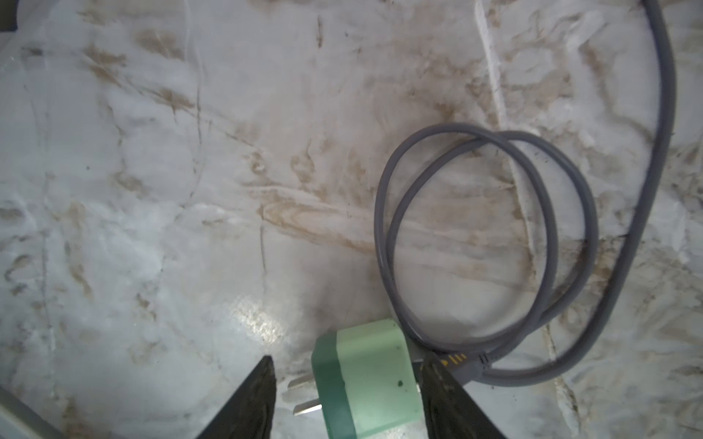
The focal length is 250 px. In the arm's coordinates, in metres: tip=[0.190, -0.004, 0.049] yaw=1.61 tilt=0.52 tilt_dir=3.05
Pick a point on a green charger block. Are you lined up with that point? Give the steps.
Green charger block: pixel (362, 368)
Spot straight below the gripper: (345, 356)
Error right in the picture ≈ 0.008 m
Error up in the picture ≈ -0.005 m
Picture right, in the arm's axes = (cos(yaw), sin(yaw)) = (cos(1.61), sin(1.61)) = (-0.039, 0.999)
Picture up, in the arm's axes = (-sin(yaw), cos(yaw)) = (-0.999, -0.039)
Move = error right × picture right + error up × picture up = 0.008 × (-0.039, 0.999) + (-0.005) × (-0.999, -0.039) = (0.005, 0.008) m
Goal = tip + move = (0.190, -0.004) + (0.005, 0.008) = (0.195, 0.004) m
Length of the move = √(0.005² + 0.008²) = 0.009 m
Lined up (within 0.02 m)? 0.009 < 0.02, so yes
